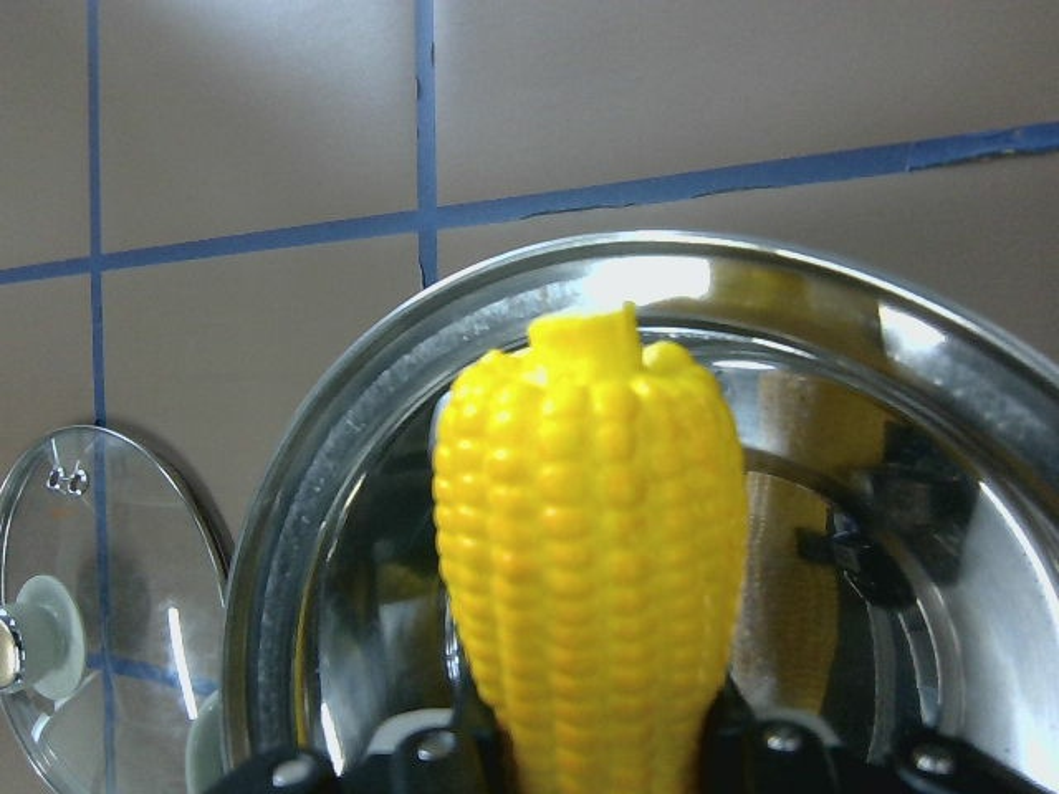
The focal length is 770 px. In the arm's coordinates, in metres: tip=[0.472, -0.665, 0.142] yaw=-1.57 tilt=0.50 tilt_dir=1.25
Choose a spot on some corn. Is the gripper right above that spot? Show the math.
Corn: pixel (586, 546)
Where the gripper would land: (590, 675)
Offset right in the image ≈ 0.017 m
Offset up in the image ≈ 0.033 m
Image right, in the arm's axes = (cos(yaw), sin(yaw)) = (cos(-1.57), sin(-1.57)) = (0.001, -1.000)
Image up, in the arm's axes = (-sin(yaw), cos(yaw)) = (1.000, 0.001)
Move = offset right × image right + offset up × image up = 0.017 × (0.001, -1.000) + 0.033 × (1.000, 0.001) = (0.033, -0.017) m
New position = tip + move = (0.472, -0.665) + (0.033, -0.017) = (0.505, -0.682) m
Length of the move = √(0.033² + (-0.017)²) = 0.037 m
Lined up (within 0.02 m)? 0.037 ≥ 0.02, so no
